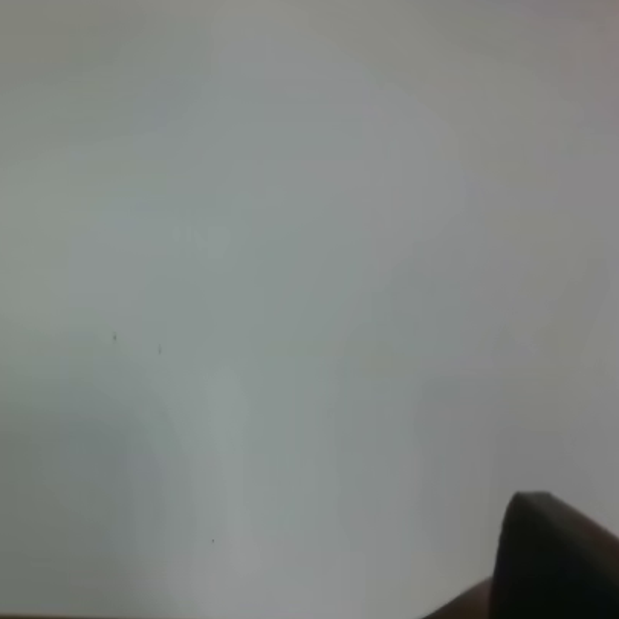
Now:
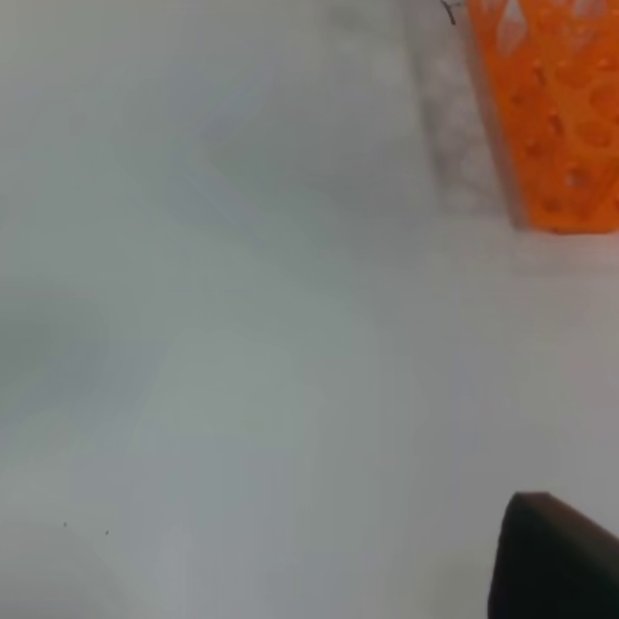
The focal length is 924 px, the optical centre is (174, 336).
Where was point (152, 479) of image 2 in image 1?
[232, 298]
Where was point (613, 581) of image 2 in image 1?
on the gripper
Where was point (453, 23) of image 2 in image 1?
out of view
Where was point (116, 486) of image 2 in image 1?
[189, 304]
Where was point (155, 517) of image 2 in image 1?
[233, 346]
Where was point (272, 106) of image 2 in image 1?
out of view
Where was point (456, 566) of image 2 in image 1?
[592, 433]
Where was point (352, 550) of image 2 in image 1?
[468, 405]
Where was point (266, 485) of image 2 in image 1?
[371, 316]
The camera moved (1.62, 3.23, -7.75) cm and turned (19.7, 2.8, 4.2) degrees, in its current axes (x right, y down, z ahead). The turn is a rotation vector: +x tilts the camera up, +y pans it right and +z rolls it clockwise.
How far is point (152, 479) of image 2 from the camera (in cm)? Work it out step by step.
Match in image 1: (232, 298)
Lens distortion: small
With the camera's turn undone = (232, 298) rotated by (-19.7, -2.8, -4.2) degrees = (197, 621)
Disparity in y = 621 - 479 = 142 px
Pixels from centre = 621 - 336 = 285 px
Depth = (focal length × move down - pixels from centre × move ahead) / disparity = (924 × 3.23 - 285 × (-7.75)) / 142 = (2984.52 - (-2208.75)) / 142 = 5193.27 / 142 = 36.6 cm
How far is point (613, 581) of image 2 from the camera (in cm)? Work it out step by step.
Match in image 1: it moves with the camera, so can't triangulate
Estimated depth ≈ 9.6 cm
